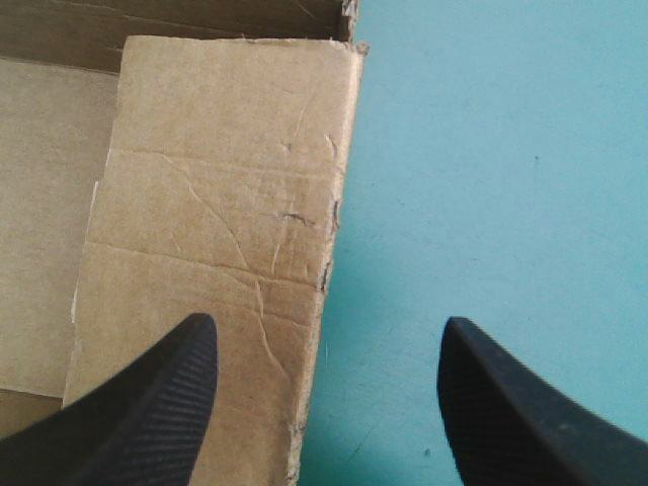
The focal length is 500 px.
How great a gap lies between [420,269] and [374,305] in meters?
0.032

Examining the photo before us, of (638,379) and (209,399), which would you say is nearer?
(209,399)

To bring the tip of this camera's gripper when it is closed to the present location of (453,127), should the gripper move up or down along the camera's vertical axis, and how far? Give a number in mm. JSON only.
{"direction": "up", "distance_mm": 83}

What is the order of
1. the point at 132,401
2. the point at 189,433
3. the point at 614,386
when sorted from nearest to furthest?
the point at 132,401
the point at 189,433
the point at 614,386

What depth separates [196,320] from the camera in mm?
112

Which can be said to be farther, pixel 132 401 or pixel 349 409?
pixel 349 409

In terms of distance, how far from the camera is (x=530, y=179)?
0.275 meters

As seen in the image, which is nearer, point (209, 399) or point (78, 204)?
point (209, 399)

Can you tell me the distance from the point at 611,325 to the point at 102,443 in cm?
27.7

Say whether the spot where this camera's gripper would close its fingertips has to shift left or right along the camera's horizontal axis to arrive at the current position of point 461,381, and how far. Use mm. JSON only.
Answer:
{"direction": "right", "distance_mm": 28}

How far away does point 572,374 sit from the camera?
27.2 cm

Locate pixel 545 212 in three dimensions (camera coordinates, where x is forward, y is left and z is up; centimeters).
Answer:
(27.4, -12.1, 0.4)

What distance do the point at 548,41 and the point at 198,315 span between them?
0.826 feet

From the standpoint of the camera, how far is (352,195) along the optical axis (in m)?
0.276

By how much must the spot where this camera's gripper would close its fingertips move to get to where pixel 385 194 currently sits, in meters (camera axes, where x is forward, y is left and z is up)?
(0.153, -0.033, 0.046)

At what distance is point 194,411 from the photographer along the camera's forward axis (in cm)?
10.5

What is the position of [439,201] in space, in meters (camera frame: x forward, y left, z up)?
(0.275, -0.064, 0.010)

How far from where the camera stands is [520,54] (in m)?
0.277

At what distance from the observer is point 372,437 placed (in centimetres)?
27.1

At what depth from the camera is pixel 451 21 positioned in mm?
277

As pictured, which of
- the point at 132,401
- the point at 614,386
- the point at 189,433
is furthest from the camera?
the point at 614,386

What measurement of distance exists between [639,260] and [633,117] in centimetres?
7.8

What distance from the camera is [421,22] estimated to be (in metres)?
0.278

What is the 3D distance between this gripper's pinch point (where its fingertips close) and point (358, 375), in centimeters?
16.0

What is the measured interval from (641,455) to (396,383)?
0.212 m

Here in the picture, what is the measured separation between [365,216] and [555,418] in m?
0.201

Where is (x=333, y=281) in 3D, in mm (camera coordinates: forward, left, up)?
(274, -6, -34)
